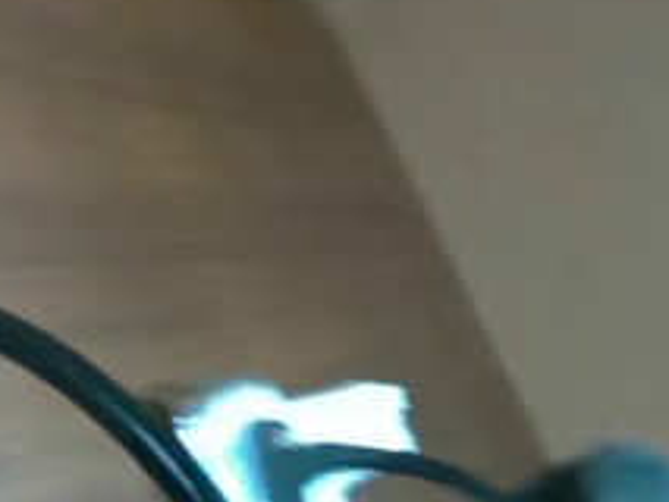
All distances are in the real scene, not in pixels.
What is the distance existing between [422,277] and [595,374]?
0.168 m

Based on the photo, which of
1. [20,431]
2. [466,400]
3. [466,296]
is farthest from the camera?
[466,296]

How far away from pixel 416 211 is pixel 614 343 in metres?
0.200

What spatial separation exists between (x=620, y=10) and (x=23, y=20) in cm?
47.5

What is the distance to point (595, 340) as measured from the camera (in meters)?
0.851

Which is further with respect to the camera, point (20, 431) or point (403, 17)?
point (403, 17)

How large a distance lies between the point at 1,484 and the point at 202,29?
413 millimetres

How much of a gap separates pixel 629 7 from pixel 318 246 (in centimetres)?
32.6

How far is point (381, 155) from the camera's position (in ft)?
2.902

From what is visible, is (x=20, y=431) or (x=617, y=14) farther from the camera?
(x=617, y=14)

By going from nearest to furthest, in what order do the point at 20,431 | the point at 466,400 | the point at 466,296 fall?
the point at 20,431
the point at 466,400
the point at 466,296

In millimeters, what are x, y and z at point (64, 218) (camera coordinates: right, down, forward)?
(-144, -16, 547)

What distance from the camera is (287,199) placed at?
73.1cm

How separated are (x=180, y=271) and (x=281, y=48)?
290 mm

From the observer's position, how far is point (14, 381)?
0.467 metres

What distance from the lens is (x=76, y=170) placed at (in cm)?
57.2

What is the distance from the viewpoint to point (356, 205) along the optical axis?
31.85 inches

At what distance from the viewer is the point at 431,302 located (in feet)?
2.733

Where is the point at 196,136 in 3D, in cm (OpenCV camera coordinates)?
(-9.1, -7.3, 68.1)

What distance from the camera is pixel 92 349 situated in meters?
0.516

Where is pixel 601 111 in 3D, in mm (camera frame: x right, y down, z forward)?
(216, -111, 847)

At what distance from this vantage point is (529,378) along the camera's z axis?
34.49 inches

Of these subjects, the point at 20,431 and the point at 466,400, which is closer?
the point at 20,431
